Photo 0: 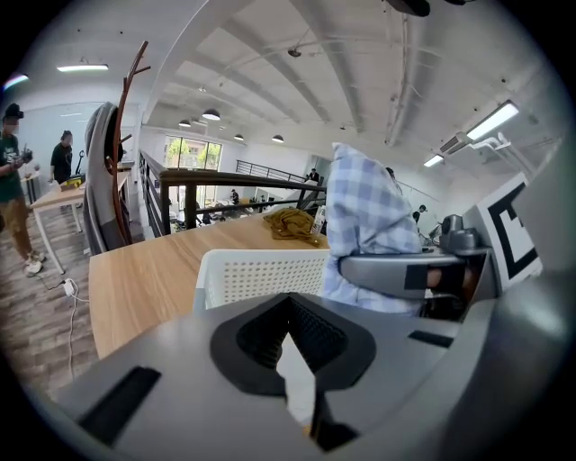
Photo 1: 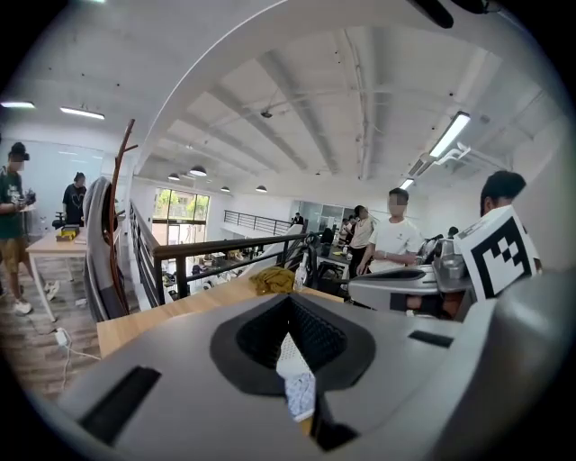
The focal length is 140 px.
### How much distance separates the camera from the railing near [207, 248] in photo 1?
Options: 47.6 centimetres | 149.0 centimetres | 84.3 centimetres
84.3 centimetres

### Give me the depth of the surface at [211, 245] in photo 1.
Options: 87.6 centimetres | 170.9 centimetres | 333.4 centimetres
87.6 centimetres

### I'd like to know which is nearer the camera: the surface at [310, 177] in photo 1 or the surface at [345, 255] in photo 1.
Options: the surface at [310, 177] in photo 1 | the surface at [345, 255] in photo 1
the surface at [345, 255] in photo 1

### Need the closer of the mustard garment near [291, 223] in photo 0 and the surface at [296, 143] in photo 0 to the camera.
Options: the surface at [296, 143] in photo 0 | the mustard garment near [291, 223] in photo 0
the mustard garment near [291, 223] in photo 0

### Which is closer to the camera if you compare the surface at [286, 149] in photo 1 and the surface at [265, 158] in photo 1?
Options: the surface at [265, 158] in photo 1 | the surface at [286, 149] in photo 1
the surface at [286, 149] in photo 1

